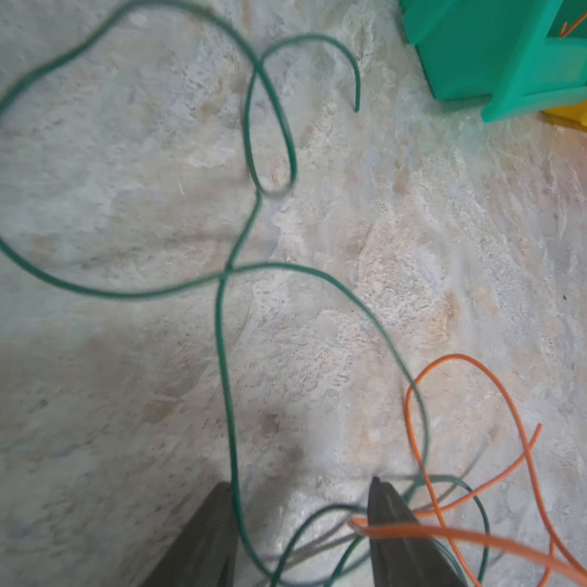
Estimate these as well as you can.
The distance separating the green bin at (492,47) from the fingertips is one hundred seventy-nine millimetres.
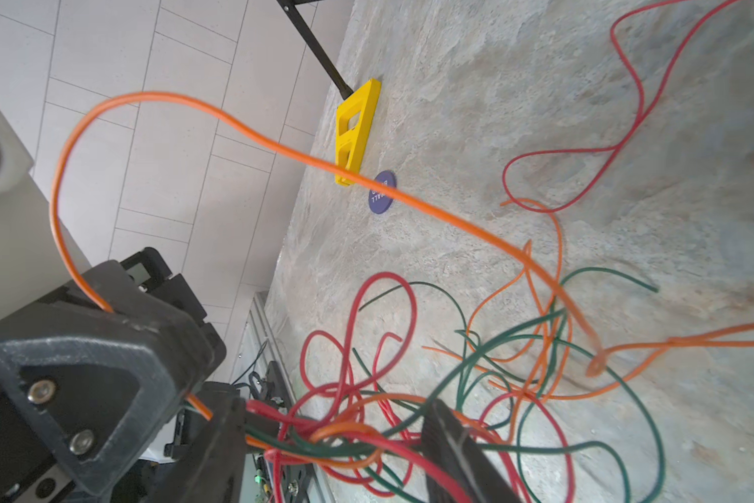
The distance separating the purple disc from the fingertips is three hundred twenty-four millimetres.
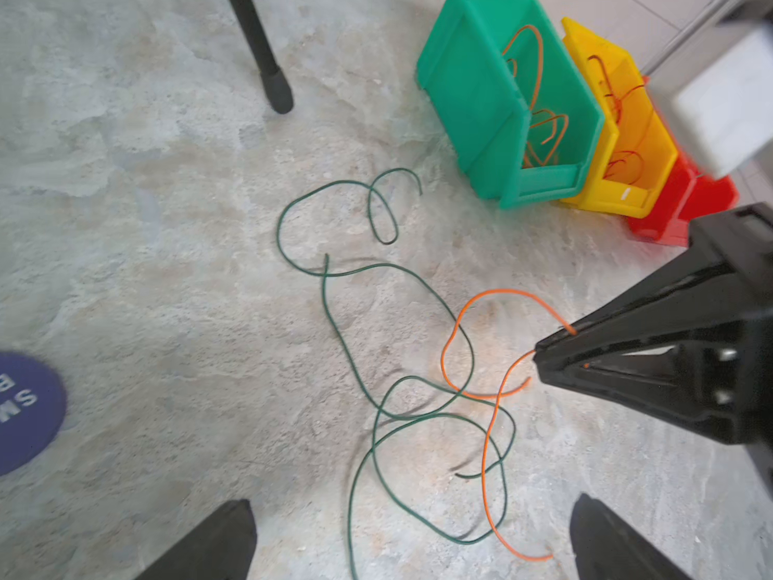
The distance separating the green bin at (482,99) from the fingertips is two hundred eighty-nine millimetres.
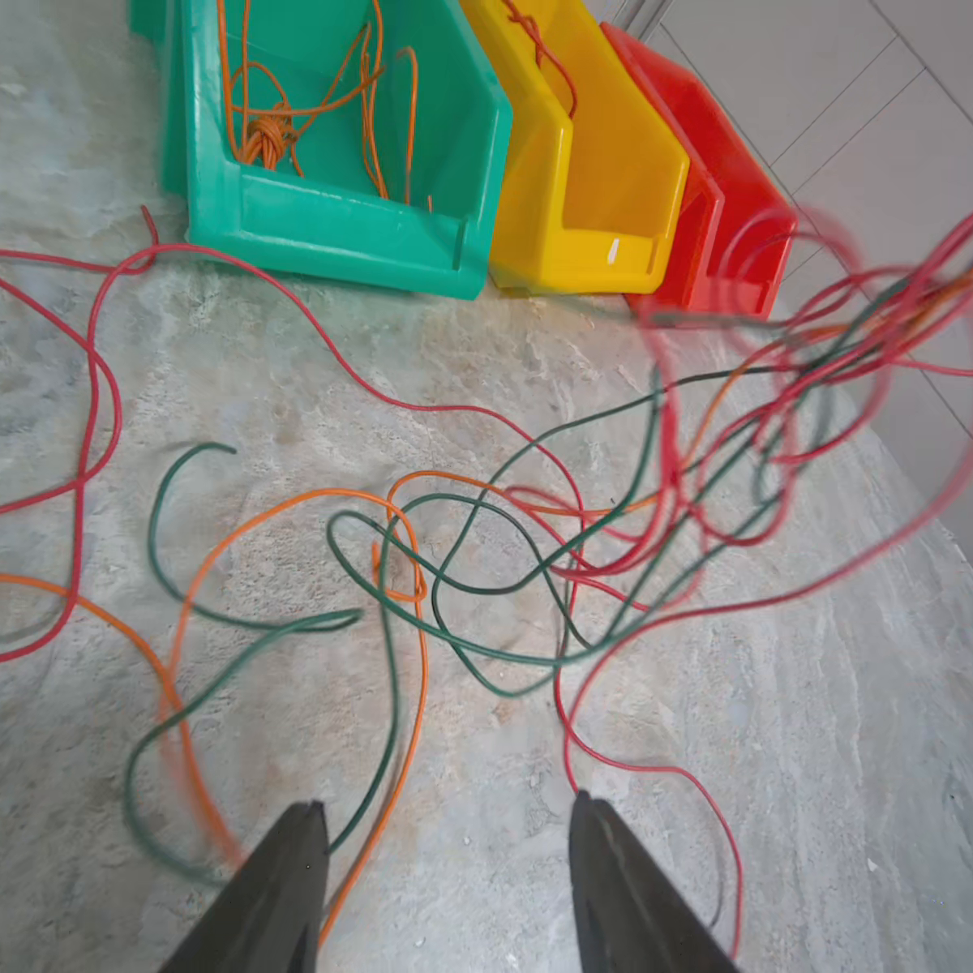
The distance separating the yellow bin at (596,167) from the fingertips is three hundred fifty-six millimetres.
